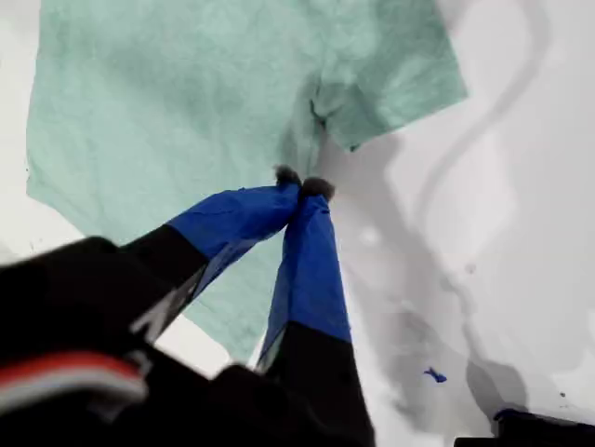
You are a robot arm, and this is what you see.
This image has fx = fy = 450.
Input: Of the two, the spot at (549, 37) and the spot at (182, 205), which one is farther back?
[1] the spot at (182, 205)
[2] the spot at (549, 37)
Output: [1]
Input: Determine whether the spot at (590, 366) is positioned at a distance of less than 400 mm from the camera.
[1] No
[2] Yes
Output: [2]
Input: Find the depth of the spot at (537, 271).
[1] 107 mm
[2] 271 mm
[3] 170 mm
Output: [2]
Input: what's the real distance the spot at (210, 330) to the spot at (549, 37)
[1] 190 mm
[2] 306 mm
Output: [2]
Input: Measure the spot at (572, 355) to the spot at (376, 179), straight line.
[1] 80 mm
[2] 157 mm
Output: [2]
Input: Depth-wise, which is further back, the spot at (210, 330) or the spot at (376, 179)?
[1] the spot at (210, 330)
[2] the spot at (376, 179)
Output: [1]
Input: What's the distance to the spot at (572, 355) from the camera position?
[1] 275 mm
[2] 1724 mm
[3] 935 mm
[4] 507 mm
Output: [1]
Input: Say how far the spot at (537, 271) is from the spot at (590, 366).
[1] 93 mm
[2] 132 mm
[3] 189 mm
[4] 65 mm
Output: [4]
